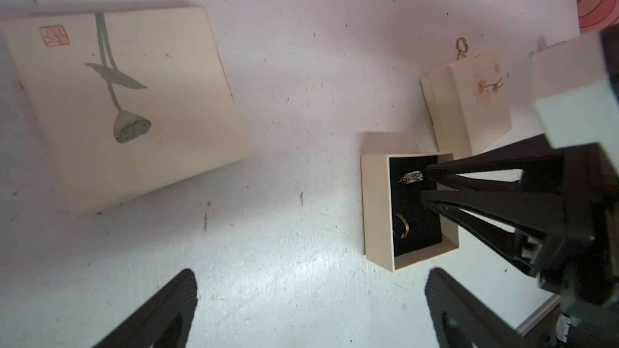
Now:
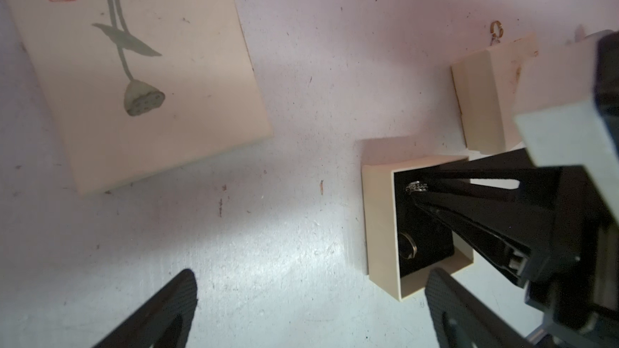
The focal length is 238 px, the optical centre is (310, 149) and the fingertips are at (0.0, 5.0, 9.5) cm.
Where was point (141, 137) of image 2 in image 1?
[129, 162]
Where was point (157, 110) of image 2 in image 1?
[143, 136]
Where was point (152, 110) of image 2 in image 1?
[139, 137]
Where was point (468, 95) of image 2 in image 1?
[437, 106]
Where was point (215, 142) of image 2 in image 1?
[199, 162]
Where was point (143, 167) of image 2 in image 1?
[131, 188]
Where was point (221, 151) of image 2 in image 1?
[204, 170]
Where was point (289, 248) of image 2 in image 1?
[272, 258]
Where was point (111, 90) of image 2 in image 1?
[101, 121]
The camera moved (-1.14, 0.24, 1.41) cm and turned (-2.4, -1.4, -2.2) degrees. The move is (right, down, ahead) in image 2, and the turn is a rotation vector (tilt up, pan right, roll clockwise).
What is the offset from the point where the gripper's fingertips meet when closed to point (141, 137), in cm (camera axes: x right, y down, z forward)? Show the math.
Same point in image 1: (129, 162)
Lens distortion: small
With the camera's turn undone = (129, 162) rotated by (2.4, 1.4, 2.2) degrees = (138, 145)
Parallax in y = 145 - 137 = 8 px, too small to triangulate
Depth ~ 10.6 cm
Right of the camera = (x - centre x) * depth / focal length = (141 - 310) * 10.6 / 238 = -7.5 cm
Down from the camera = (y - centre y) * depth / focal length = (137 - 149) * 10.6 / 238 = -0.5 cm
Offset = (right, down, depth) - fingertips = (-7.5, -0.5, 10.6) - (0.0, 5.0, 9.5) = (-7.5, -5.5, 1.1) cm
Between the fingers? no
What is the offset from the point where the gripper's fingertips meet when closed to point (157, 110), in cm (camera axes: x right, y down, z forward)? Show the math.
Same point in image 1: (143, 136)
Lens distortion: small, but non-square pixels can throw off triangulation
Depth ~ 10.9 cm
Right of the camera = (x - centre x) * depth / focal length = (157 - 310) * 10.9 / 238 = -7.0 cm
Down from the camera = (y - centre y) * depth / focal length = (110 - 149) * 10.9 / 238 = -1.8 cm
Offset = (right, down, depth) - fingertips = (-7.0, -1.8, 10.9) - (0.0, 5.0, 9.5) = (-7.0, -6.8, 1.4) cm
Between the fingers? no
